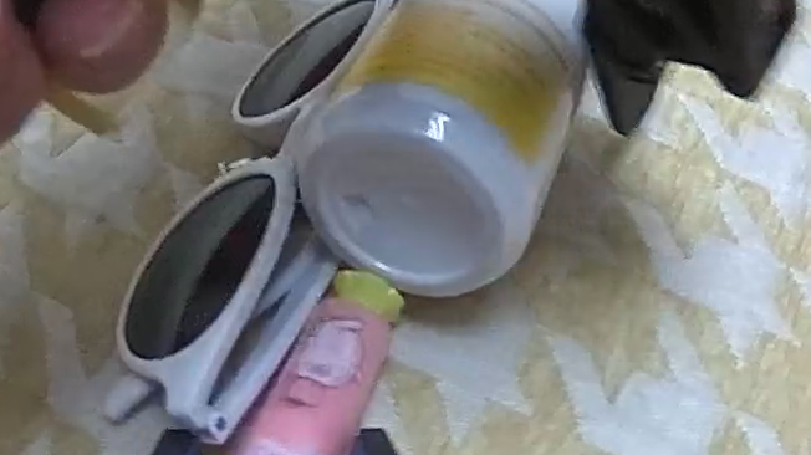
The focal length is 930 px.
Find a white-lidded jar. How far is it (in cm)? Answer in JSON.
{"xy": [439, 136], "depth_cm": 15.2}
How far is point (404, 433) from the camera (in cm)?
17.4
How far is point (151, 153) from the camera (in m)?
0.22
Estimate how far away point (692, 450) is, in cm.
16.9
